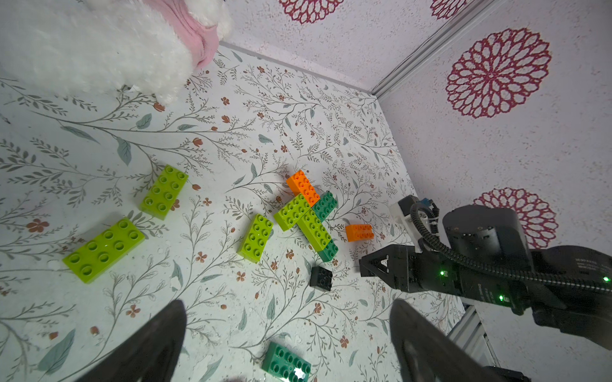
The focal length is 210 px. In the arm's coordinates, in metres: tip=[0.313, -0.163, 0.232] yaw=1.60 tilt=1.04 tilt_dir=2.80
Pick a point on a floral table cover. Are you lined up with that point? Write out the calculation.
Floral table cover: pixel (215, 132)
Going straight down, the gripper lands at: (195, 305)
Gap right in the image ≈ -0.015 m, after correcting for the viewing angle (in raw pixels, the point is right of the landing spot)
Gap up in the image ≈ 0.254 m
Image right, in the arm's axes = (cos(yaw), sin(yaw)) = (cos(1.60), sin(1.60)) = (-0.029, 1.000)
Image up, in the arm's axes = (-sin(yaw), cos(yaw)) = (-1.000, -0.029)
Move = gap right * image right + gap up * image up = -0.015 * (-0.029, 1.000) + 0.254 * (-1.000, -0.029) = (-0.254, -0.022) m
New position = tip + move = (0.313, -0.163) + (-0.254, -0.022) = (0.059, -0.185) m
Distance to move = sqrt((-0.254)^2 + (-0.022)^2) = 0.255 m
Lined up (within 0.02 m)? 0.255 >= 0.02, so no
